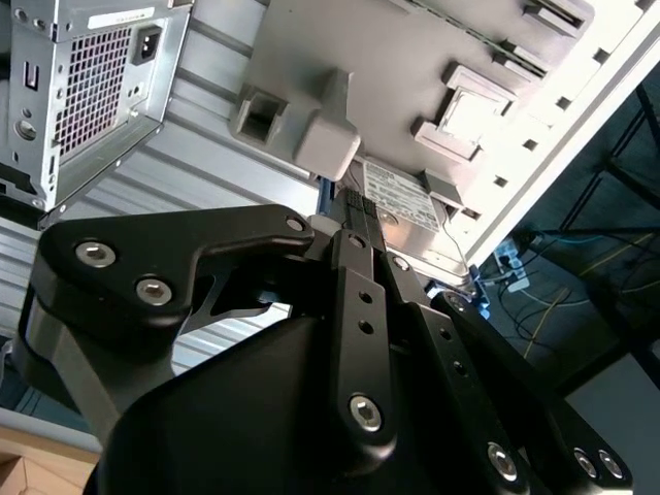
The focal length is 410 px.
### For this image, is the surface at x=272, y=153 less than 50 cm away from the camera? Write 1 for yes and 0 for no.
1

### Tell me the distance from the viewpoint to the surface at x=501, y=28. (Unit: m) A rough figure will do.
0.30

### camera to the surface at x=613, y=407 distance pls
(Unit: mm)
1552

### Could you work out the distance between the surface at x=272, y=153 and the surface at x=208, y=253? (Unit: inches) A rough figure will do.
11

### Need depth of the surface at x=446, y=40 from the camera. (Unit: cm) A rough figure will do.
30

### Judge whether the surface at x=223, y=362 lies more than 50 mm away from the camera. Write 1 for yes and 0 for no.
1

